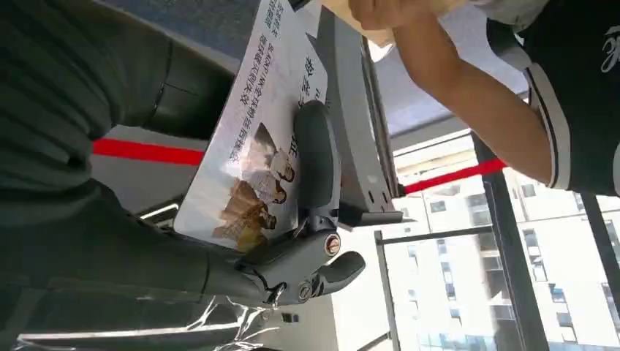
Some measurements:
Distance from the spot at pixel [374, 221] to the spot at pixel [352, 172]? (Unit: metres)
0.218
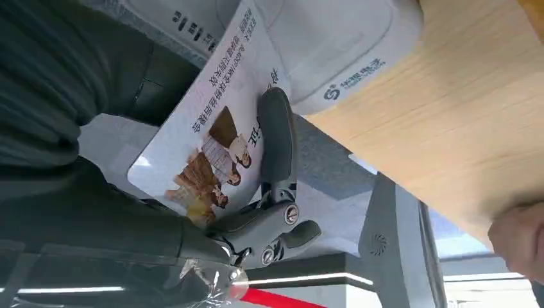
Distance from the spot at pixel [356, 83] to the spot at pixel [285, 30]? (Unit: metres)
0.049
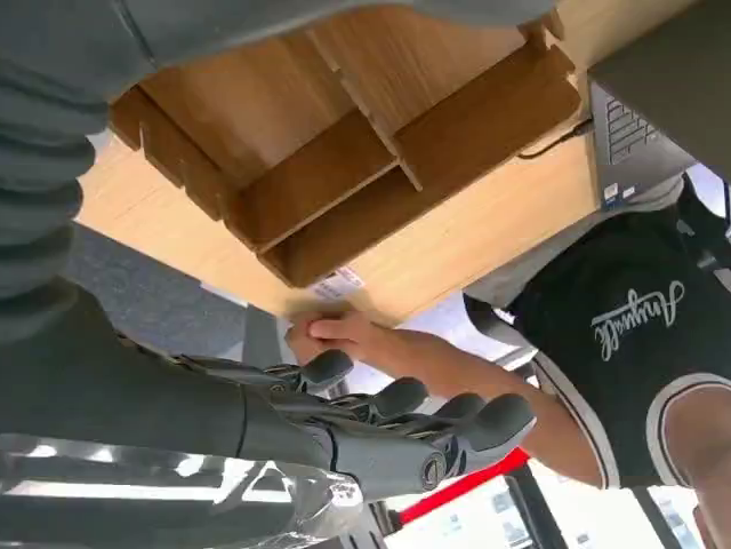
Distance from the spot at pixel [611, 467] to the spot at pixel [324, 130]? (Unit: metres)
0.729
